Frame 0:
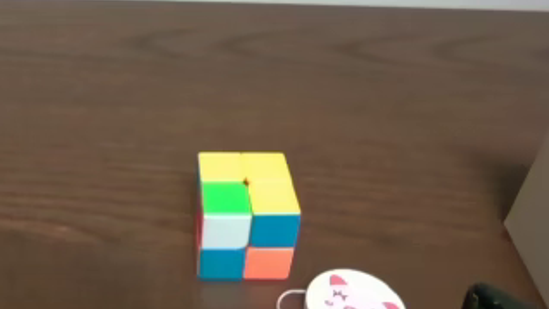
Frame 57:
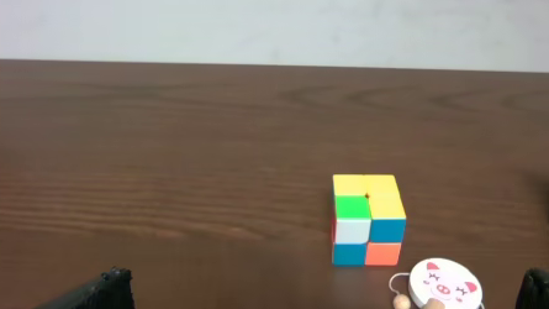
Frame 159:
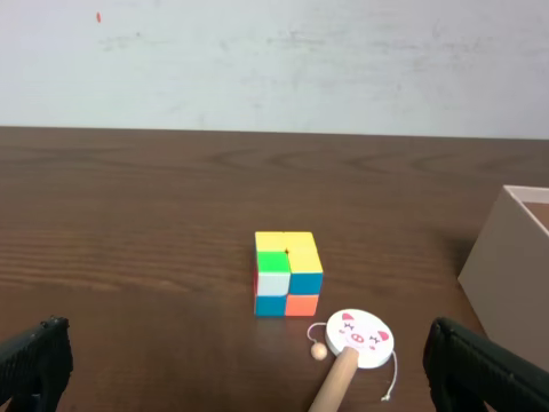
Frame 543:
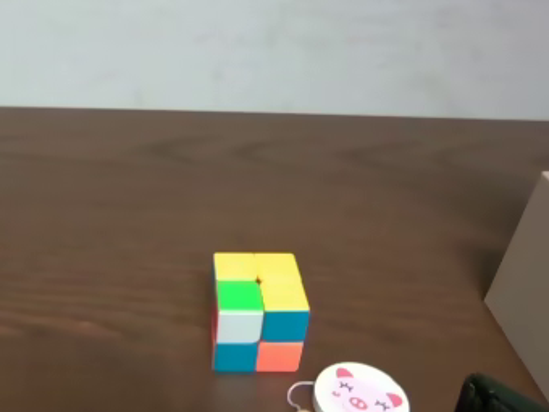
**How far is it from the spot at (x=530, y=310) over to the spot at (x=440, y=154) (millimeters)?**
270

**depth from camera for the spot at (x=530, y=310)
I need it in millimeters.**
332

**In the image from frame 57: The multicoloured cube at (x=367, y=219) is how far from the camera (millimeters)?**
274

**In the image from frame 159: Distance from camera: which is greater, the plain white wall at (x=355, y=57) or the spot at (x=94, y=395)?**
plain white wall at (x=355, y=57)

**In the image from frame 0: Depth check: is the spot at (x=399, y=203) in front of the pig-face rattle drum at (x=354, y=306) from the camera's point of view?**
No

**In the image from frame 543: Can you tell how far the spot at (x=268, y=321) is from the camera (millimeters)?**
284

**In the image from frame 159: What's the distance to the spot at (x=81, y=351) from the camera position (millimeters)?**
263

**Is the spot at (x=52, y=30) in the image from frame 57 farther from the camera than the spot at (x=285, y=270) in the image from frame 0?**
Yes

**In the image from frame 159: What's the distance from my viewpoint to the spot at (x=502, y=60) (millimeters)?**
583

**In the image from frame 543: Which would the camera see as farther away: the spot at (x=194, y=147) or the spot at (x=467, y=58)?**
spot at (x=467, y=58)

